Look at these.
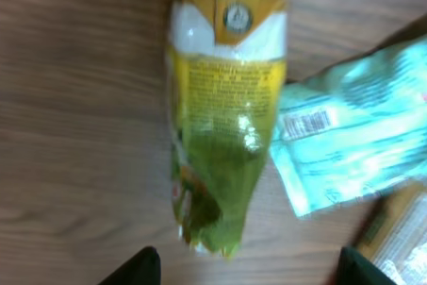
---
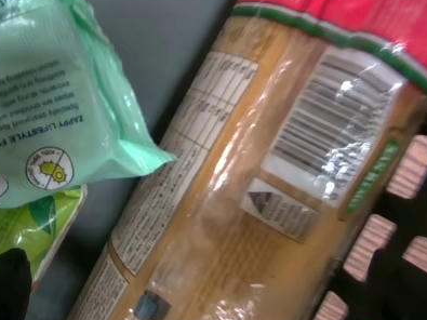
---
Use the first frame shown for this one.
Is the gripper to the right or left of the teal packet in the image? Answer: left
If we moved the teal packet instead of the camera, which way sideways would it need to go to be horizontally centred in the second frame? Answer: right
